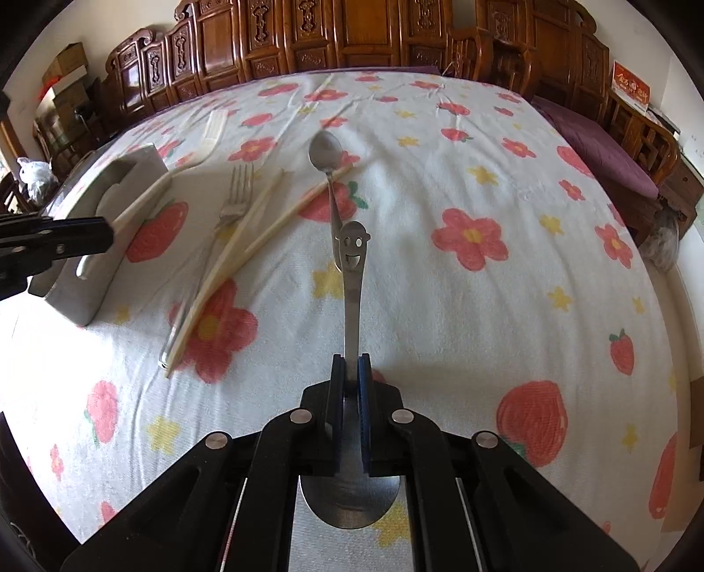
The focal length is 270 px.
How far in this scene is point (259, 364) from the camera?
0.136 metres

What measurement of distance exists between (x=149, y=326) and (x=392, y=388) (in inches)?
6.60

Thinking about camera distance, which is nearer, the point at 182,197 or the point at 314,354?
the point at 314,354

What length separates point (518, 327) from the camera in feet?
0.442

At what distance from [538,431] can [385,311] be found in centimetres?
11.0

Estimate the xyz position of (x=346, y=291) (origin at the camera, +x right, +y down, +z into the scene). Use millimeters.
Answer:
(-2, -3, 137)

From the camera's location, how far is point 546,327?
133 millimetres

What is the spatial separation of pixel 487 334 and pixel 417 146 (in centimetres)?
19.5

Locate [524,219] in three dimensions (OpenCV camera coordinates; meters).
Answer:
(0.138, -0.061, 0.177)

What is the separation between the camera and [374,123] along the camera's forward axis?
0.264 meters

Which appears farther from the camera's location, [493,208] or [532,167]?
[532,167]

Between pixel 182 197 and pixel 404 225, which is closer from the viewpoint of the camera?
pixel 404 225

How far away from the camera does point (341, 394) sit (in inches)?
3.63

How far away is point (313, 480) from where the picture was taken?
0.090 m

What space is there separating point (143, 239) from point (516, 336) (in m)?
0.311

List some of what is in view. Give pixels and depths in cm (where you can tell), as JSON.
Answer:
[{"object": "carved wooden screen", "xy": [352, 34]}, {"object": "larger metal spoon", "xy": [352, 281], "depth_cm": 13.7}, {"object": "metal fork", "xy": [232, 198], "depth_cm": 21.1}]

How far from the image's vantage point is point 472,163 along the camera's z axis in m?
0.217

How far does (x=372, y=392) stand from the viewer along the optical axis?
0.091m
